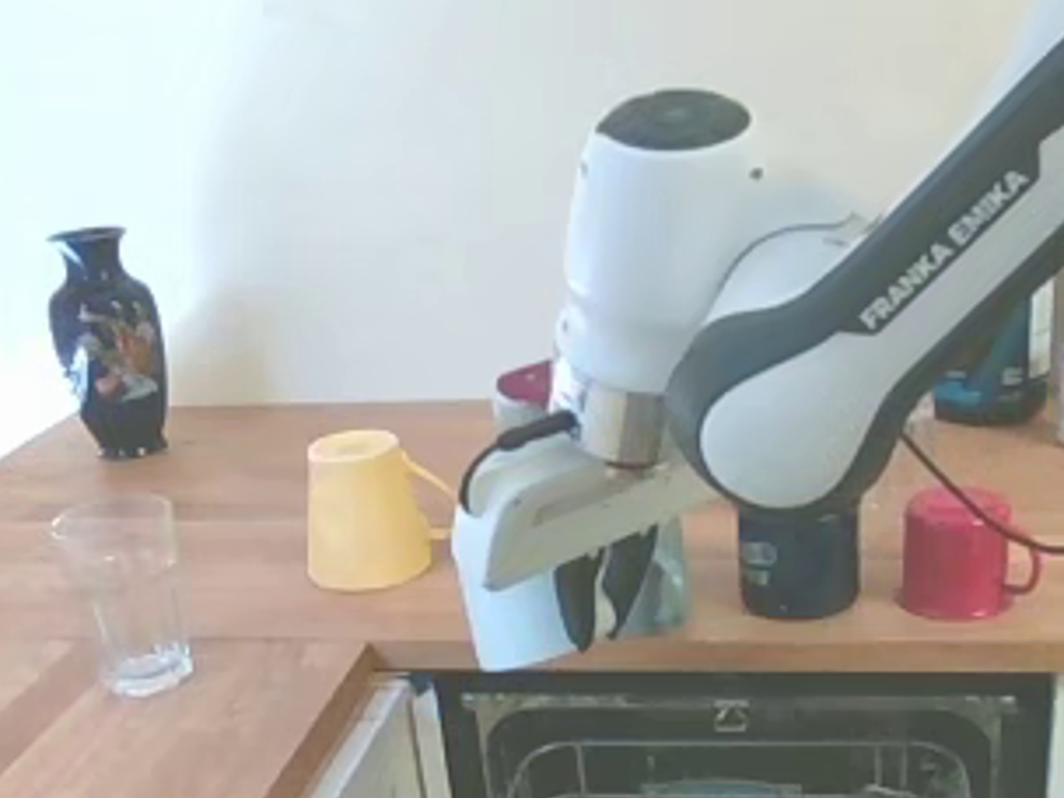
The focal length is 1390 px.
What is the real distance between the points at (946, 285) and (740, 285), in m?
0.114
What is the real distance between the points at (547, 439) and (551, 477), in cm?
2.1
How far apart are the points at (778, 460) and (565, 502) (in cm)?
18.8
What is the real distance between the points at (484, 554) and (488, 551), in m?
0.005
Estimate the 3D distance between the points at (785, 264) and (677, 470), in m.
0.195
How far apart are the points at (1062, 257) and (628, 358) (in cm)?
23.0
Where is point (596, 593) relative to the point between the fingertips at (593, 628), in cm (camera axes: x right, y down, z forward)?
0.2, -2.3, -4.4
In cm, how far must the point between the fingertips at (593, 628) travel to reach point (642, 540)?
8.0
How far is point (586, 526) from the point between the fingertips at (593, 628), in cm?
12.4
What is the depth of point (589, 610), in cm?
84.6
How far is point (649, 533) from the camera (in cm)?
83.3
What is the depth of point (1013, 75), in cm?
51.8
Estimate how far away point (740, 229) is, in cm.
65.2
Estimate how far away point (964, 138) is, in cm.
52.9
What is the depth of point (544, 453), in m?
0.732
